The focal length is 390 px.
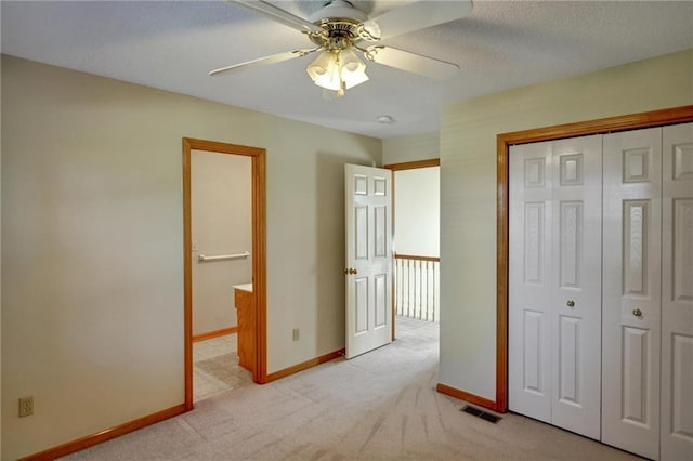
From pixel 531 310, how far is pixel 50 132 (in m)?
3.38

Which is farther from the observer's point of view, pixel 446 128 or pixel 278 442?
pixel 446 128

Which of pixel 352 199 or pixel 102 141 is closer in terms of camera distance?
pixel 102 141

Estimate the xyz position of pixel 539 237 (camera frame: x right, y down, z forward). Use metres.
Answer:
(1.38, 0.05, 2.82)

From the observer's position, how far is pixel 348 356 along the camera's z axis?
405cm

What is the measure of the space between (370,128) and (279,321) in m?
2.14

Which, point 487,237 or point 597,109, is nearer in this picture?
point 597,109

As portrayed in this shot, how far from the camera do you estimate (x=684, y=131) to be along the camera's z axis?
7.39ft

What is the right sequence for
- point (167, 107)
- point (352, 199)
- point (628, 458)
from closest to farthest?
point (628, 458), point (167, 107), point (352, 199)

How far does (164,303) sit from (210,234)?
2.23 m

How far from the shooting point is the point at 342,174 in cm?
422

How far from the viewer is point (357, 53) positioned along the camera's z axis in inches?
86.7

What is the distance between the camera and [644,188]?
2.38 m

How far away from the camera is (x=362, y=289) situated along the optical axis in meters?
4.20

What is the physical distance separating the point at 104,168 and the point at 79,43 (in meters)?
0.79

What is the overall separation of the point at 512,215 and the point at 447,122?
935mm

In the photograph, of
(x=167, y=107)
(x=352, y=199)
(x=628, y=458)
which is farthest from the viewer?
(x=352, y=199)

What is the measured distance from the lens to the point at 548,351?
2.79m

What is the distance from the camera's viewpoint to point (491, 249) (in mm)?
3012

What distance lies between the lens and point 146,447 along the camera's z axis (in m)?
2.53

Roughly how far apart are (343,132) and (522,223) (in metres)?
2.13

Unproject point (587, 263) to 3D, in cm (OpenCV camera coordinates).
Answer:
(160, 22, 261)

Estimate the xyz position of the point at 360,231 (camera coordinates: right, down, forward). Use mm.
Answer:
(143, 6, 4160)
